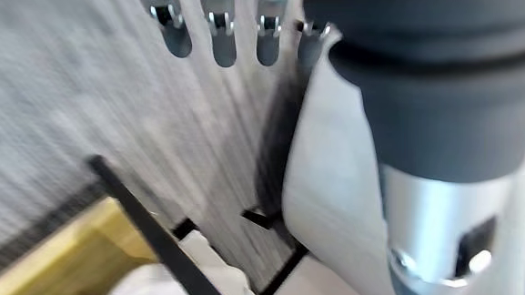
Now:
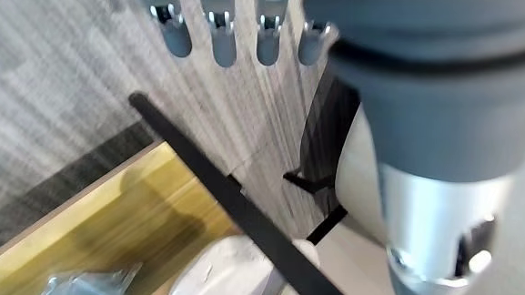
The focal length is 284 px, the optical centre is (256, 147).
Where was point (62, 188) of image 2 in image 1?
[26, 242]
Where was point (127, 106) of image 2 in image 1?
[84, 168]
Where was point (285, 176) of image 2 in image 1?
[242, 214]
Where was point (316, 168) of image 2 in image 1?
[274, 204]
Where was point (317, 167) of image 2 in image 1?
[275, 203]
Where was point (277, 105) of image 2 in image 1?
[226, 150]
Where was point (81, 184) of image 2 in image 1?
[42, 236]
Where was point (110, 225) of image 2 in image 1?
[67, 270]
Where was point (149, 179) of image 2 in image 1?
[100, 227]
